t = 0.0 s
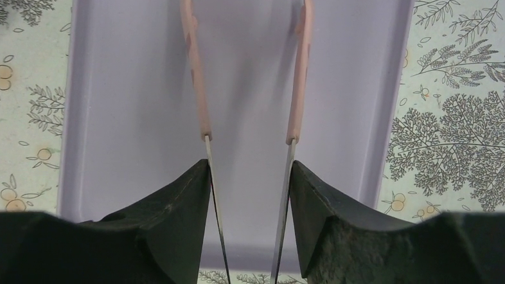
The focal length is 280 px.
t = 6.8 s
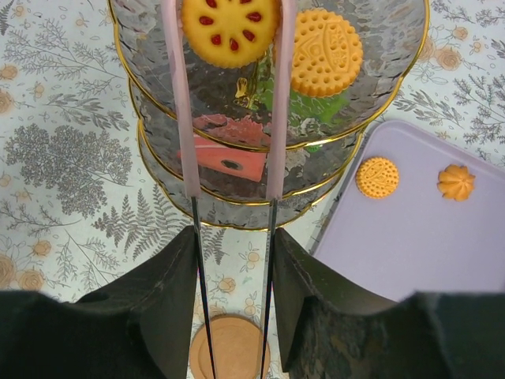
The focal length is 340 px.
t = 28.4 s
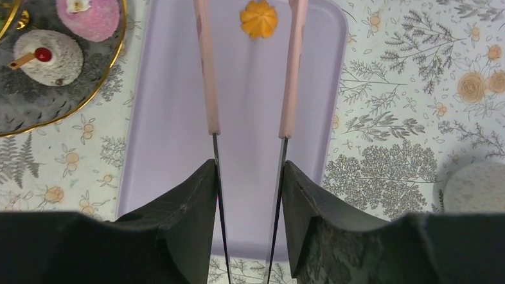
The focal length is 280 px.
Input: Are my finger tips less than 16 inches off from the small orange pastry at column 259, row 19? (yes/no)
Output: yes
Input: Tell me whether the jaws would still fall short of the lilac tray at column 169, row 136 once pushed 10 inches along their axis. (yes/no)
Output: no
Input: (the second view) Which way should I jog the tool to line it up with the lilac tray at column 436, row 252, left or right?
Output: right
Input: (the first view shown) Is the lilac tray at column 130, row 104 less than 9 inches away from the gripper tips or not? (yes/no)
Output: yes
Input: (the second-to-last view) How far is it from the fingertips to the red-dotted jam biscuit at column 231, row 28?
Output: 3.2 inches
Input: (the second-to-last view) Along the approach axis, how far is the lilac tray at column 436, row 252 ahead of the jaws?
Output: 4.7 inches
